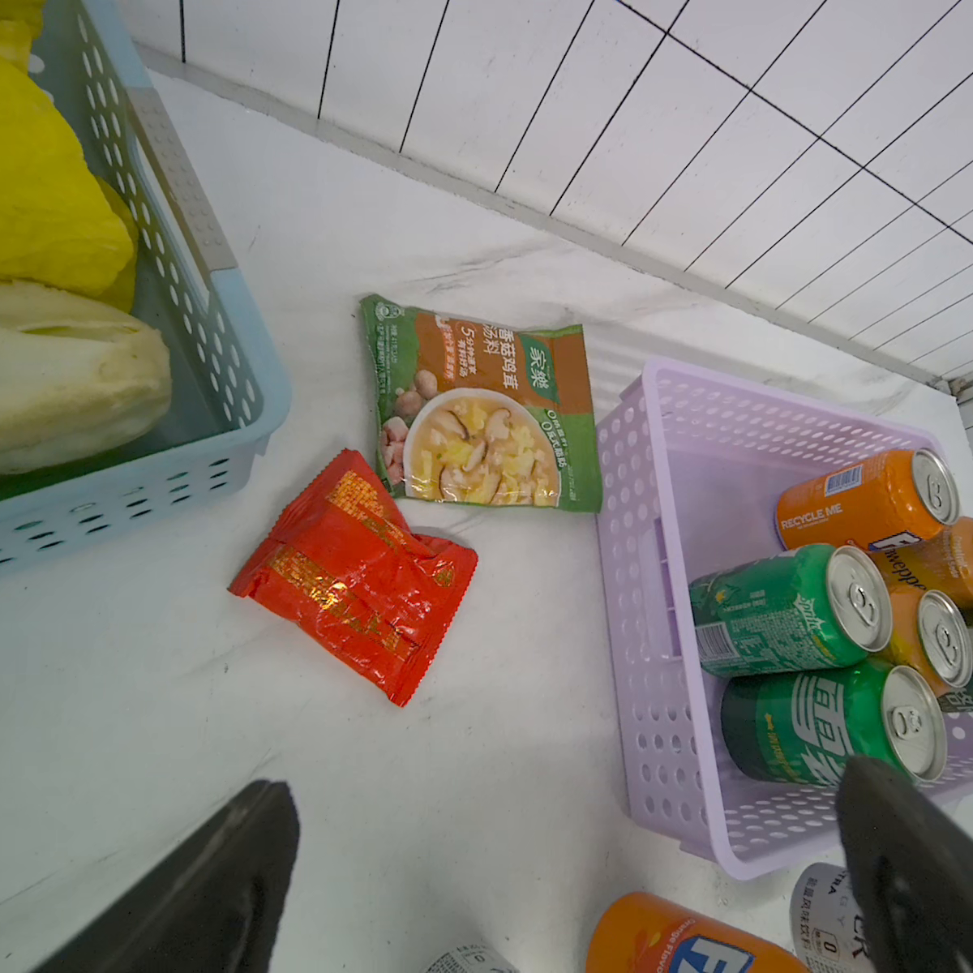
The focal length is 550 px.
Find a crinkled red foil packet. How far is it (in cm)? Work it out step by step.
Pixel: (370, 582)
Endpoints: (282, 514), (447, 626)
Size in pixels = sqrt((447 - 282)^2 + (626 - 514)^2) = 199 px
True size: about 9.8 cm
Distance from the camera = focal length * true size / size in pixels = 550 * 9.8 / 199 = 27.1 cm
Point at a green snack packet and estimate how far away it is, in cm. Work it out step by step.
Pixel: (484, 390)
Endpoints: (377, 396), (592, 411)
Size in pixels = sqrt((592 - 377)^2 + (411 - 396)^2) = 216 px
True size: about 14.2 cm
Distance from the camera = focal length * true size / size in pixels = 550 * 14.2 / 216 = 36.2 cm
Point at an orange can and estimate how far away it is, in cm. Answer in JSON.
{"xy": [878, 504], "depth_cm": 38.0}
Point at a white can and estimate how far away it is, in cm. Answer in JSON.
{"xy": [825, 914], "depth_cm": 28.4}
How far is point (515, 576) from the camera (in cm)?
32.9
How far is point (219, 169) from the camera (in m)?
0.314
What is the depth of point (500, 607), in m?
0.317
